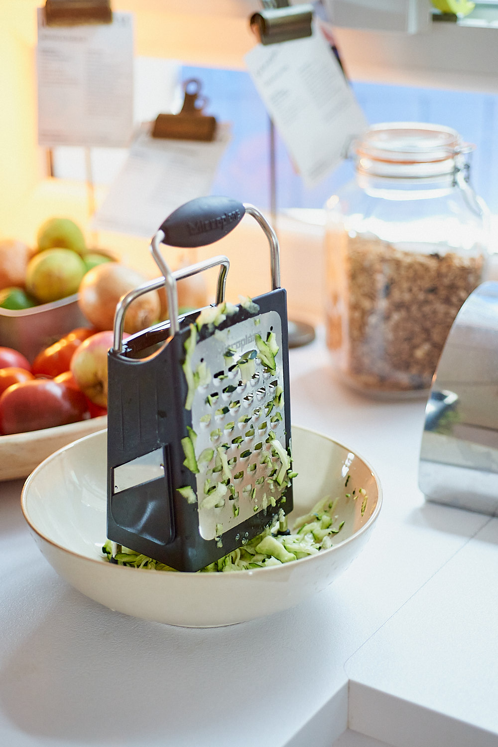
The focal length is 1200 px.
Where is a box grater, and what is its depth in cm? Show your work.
Position in the image: (199, 409)
Edges: (185, 568), (220, 197)
Size in the image = √((220 - 185)² + (568 - 197)²) = 373 px
Physical size ≈ 24.1 cm
Distance = focal length × physical size / size in the image = 1200 × 24.1 / 373 = 77.5 cm
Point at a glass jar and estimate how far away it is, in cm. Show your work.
Position in the image: (402, 257)
Edges: (379, 396), (422, 124)
Size in the image = √((422 - 379)² + (396 - 124)²) = 275 px
Physical size ≈ 26.7 cm
Distance = focal length × physical size / size in the image = 1200 × 26.7 / 275 = 116.5 cm
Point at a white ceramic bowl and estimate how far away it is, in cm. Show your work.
Position in the image: (193, 596)
Edges: (36, 539), (370, 533)
Size in the image = √((370 - 36)² + (539 - 533)²) = 334 px
Physical size ≈ 21.7 cm
Distance = focal length × physical size / size in the image = 1200 × 21.7 / 334 = 78.0 cm
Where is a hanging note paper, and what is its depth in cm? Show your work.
Position in the image: (307, 101)
Edges: (283, 42), (333, 167)
Size in the image = √((333 - 283)² + (167 - 42)²) = 135 px
Physical size ≈ 13.7 cm
Distance = focal length × physical size / size in the image = 1200 × 13.7 / 135 = 121.8 cm
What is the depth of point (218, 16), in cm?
135.9
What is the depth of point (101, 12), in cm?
132.9
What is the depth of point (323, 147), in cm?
122.8
